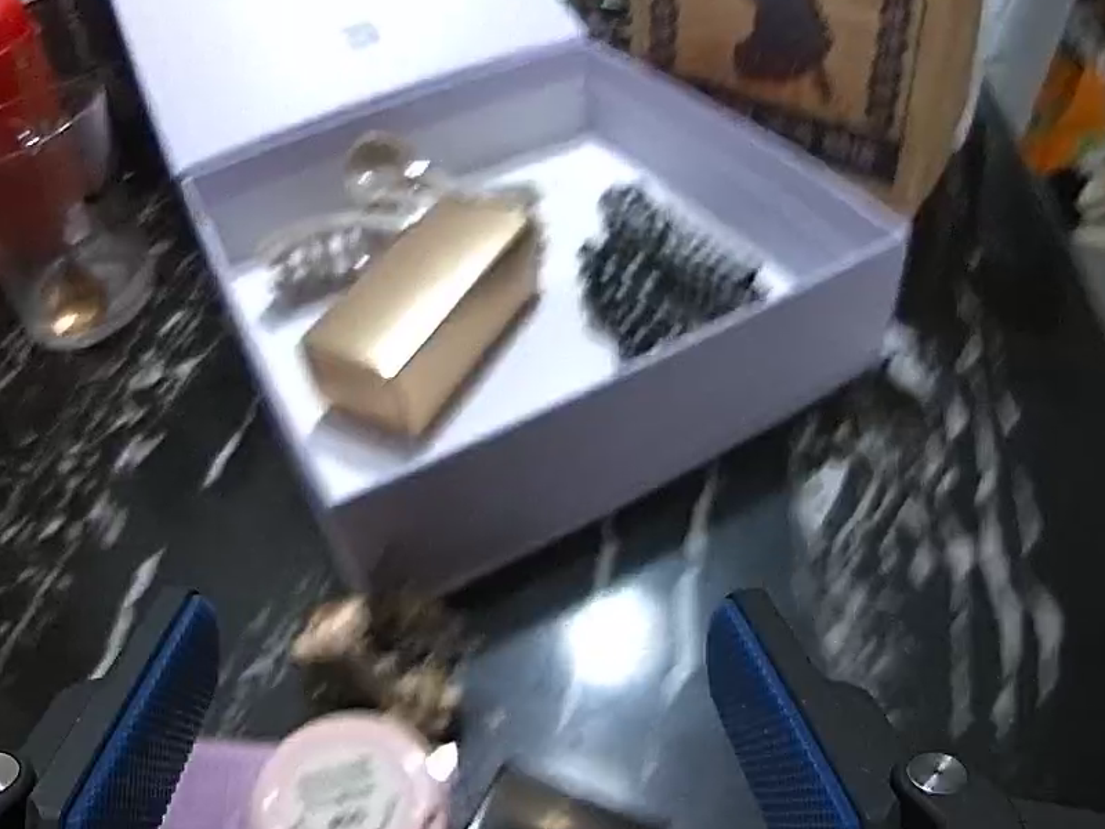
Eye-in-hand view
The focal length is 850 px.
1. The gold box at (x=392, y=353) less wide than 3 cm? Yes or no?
No
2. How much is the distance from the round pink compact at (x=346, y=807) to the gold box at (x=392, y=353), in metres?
0.153 m
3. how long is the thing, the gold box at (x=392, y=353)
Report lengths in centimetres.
10.7 cm
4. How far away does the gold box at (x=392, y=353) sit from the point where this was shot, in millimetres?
287 mm
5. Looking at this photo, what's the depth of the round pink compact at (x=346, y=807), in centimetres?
17.8 cm
